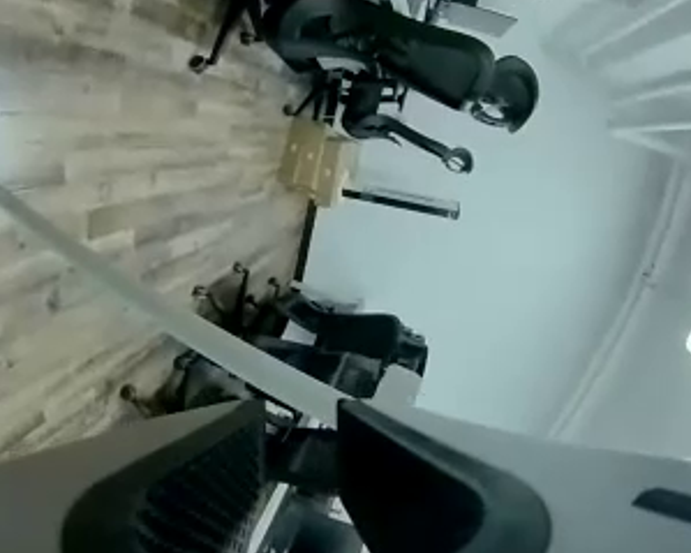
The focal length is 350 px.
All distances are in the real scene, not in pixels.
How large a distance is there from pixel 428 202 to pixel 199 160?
1524 mm

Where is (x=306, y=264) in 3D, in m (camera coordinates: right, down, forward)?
(-0.359, -0.103, 3.163)

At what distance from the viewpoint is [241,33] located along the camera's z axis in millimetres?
1262

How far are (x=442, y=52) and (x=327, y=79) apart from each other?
5.150 feet

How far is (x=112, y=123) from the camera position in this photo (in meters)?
0.84

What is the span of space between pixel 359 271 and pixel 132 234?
2.16m

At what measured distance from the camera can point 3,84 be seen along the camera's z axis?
482 millimetres

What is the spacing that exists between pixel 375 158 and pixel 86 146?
2241 millimetres

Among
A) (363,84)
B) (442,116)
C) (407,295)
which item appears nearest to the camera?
(363,84)

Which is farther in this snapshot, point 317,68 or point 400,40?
point 317,68

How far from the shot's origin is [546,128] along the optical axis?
2.33 metres

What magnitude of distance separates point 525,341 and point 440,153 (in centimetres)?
190.9

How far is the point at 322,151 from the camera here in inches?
85.03

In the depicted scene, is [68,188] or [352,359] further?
[352,359]

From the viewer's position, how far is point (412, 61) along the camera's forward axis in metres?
0.97

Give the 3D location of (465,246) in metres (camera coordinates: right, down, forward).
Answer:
(0.983, -0.232, 2.786)

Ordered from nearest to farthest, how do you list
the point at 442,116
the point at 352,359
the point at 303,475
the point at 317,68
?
the point at 317,68
the point at 303,475
the point at 352,359
the point at 442,116

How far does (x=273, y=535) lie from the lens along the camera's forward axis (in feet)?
5.10

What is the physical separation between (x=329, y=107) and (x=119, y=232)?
1784 mm

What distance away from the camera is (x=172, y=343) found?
1561mm

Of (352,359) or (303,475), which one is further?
(352,359)

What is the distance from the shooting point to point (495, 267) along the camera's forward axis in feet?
9.15

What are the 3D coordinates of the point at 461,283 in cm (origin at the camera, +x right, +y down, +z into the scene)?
(97.3, 6.9, 290.1)
